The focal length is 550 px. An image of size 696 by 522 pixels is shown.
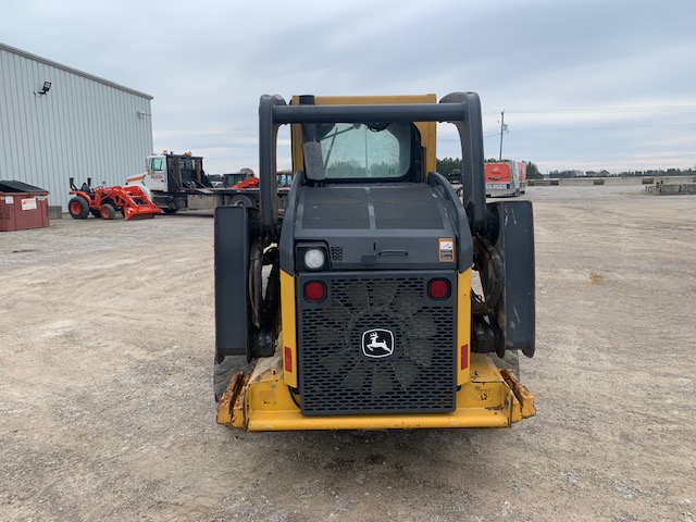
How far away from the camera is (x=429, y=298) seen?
3086 mm

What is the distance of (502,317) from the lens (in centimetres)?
341

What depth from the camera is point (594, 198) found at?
34.5 m

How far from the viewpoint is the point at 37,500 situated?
3.11 metres

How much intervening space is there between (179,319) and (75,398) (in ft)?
8.06

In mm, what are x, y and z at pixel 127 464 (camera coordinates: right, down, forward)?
(-1390, 1287, 3502)

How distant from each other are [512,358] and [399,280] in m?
1.55

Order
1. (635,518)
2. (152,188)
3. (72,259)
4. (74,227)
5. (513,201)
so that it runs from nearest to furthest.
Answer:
(635,518)
(513,201)
(72,259)
(74,227)
(152,188)

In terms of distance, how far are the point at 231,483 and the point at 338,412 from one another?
31.3 inches

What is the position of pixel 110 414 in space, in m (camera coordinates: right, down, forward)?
(-1.80, 1.17, 4.21)

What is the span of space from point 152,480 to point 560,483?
2.41 m

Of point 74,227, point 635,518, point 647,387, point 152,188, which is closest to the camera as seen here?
point 635,518

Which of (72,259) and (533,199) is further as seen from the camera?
(533,199)

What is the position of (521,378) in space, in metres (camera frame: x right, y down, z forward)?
(1.52, 1.03, 4.85)

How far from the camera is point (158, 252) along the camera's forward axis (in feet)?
41.6

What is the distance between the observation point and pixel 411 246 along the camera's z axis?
305cm

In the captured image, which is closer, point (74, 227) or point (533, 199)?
point (74, 227)

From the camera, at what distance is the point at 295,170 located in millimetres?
4469

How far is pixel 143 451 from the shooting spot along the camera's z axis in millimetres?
3660

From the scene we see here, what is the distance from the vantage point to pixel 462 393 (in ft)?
10.7

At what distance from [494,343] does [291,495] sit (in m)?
1.53

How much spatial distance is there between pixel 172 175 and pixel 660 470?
74.1 ft

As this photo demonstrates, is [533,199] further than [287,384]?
Yes
